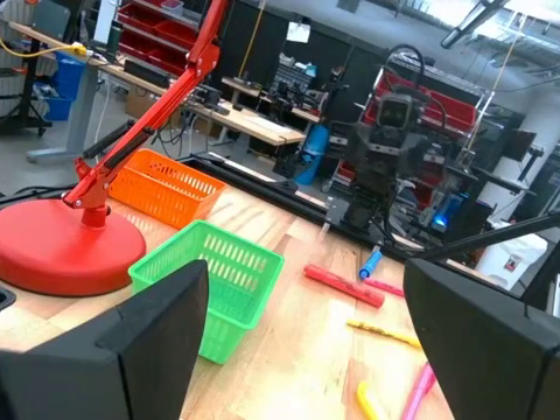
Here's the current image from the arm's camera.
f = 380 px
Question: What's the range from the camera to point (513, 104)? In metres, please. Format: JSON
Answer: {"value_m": 4.51}

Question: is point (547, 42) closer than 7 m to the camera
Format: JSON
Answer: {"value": true}

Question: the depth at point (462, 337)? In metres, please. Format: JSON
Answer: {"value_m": 0.08}

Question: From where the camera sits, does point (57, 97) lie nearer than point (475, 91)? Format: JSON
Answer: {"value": true}

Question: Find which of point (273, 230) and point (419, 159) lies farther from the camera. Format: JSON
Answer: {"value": "point (273, 230)"}

